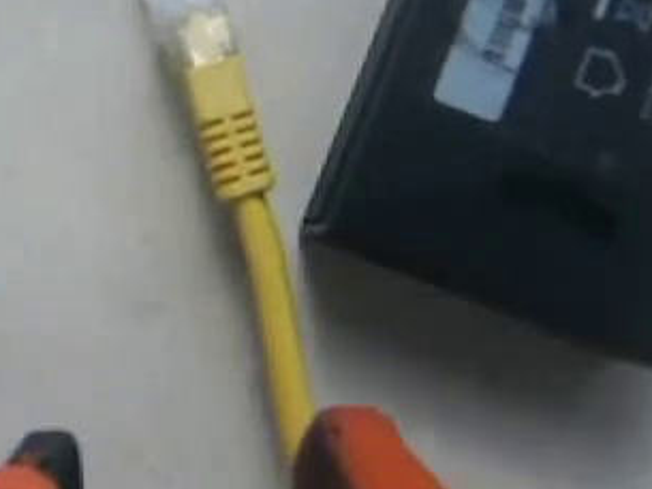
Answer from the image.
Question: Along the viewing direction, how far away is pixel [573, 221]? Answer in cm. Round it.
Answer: approximately 14 centimeters

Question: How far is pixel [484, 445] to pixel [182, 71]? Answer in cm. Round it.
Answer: approximately 7 centimeters

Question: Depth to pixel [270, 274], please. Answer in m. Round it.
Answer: approximately 0.15 meters

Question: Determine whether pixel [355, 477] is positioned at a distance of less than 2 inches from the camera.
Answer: no

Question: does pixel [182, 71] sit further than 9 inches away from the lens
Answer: no

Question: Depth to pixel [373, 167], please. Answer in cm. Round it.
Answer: approximately 14 centimeters

